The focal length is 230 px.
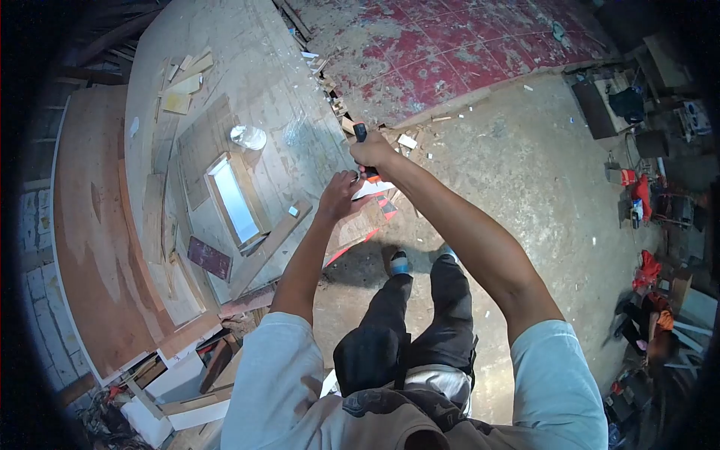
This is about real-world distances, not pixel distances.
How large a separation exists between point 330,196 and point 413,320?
112.1cm

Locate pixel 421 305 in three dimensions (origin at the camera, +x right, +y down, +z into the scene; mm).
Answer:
(306, 455, 1376)

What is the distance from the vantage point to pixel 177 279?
67.1cm

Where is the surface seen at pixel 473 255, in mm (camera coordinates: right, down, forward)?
(126, 29, 268)

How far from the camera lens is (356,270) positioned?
140.1 centimetres

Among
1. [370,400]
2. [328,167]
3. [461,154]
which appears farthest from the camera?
[461,154]

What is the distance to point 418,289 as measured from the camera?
1.373m

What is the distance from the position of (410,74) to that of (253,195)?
3.415 feet

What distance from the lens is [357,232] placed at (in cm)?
61.2

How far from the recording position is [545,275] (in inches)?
49.89

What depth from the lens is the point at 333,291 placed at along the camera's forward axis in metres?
1.430

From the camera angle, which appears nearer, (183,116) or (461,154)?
(183,116)

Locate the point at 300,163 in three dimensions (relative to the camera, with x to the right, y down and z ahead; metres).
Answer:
(-0.199, -0.191, 0.592)

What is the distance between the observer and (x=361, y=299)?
1.418 metres

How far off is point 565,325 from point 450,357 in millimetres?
446

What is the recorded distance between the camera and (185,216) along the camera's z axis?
634 millimetres

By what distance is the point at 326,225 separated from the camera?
51.8 centimetres

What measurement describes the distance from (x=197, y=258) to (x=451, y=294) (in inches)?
36.54

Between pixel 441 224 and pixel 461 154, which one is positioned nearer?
pixel 441 224

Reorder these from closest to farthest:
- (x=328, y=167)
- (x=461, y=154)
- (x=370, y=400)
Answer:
(x=370, y=400), (x=328, y=167), (x=461, y=154)

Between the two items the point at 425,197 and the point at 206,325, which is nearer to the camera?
the point at 425,197

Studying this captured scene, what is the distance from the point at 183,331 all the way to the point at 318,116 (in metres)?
1.616

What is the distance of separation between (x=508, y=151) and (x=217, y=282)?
5.246ft
